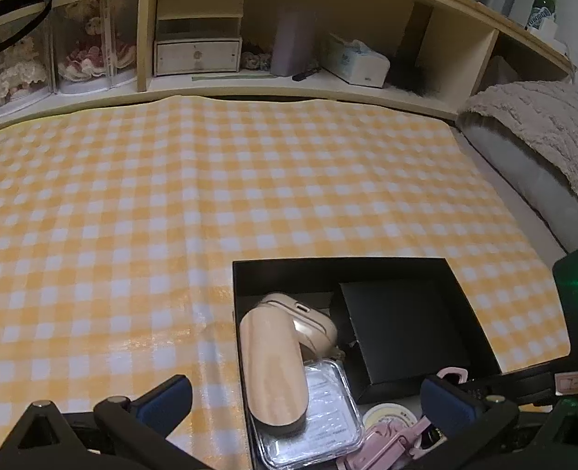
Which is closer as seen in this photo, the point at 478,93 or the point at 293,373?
the point at 293,373

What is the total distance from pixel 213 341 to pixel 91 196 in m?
0.249

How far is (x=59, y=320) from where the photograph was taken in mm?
264

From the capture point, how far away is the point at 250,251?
0.362 m

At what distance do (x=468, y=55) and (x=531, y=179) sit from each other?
38.1 cm

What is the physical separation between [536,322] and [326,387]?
311 mm

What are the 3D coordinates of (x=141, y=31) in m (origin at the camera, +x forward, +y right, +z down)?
(0.478, -0.247, -0.355)

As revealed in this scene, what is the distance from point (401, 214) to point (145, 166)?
34.5cm

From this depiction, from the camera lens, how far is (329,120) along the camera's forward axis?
589 millimetres

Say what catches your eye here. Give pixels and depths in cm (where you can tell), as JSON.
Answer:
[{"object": "oval wooden case", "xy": [274, 368], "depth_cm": 20.7}, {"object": "wooden shelf", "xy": [307, 83], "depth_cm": 66.8}, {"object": "clear plastic case", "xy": [320, 418]}, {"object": "black open box", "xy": [353, 264], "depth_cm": 29.5}, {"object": "beige case", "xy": [307, 321], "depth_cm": 26.5}]

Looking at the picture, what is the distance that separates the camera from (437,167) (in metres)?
0.572

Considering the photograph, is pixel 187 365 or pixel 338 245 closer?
pixel 187 365

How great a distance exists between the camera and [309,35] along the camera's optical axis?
2.227ft

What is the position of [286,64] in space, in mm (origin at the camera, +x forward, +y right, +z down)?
(668, -8, -360)

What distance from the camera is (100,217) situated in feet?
1.179

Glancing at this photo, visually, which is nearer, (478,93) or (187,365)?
(187,365)

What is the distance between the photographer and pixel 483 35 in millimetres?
648

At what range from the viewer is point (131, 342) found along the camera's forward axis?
265 mm
